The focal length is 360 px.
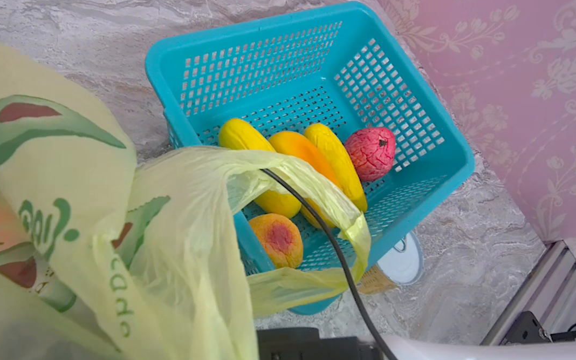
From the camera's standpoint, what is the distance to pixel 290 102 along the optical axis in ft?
1.712

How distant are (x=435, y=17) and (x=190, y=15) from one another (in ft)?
1.667

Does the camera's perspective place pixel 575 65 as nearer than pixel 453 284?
No

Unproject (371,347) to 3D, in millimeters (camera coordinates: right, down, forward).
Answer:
(35, 67, 156)

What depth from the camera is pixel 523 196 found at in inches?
29.41

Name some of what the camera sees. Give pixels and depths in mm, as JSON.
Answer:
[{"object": "peach-coloured fruit", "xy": [276, 241], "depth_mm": 354}]

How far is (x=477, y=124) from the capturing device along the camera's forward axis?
766 millimetres

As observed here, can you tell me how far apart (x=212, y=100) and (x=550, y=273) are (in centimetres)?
63.2

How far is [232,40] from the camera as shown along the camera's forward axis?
37.3cm

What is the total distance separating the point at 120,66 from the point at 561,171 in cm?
74.5

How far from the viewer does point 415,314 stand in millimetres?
480

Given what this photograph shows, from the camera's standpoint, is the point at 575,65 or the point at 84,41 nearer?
the point at 84,41

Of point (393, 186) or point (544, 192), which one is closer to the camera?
point (393, 186)

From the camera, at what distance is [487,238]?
619mm

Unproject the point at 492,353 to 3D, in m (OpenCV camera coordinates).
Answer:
(0.081, 0.066, 0.152)

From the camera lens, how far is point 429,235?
1.817ft

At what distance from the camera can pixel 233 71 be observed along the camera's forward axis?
0.413 metres

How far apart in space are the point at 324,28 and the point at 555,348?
42.1 centimetres
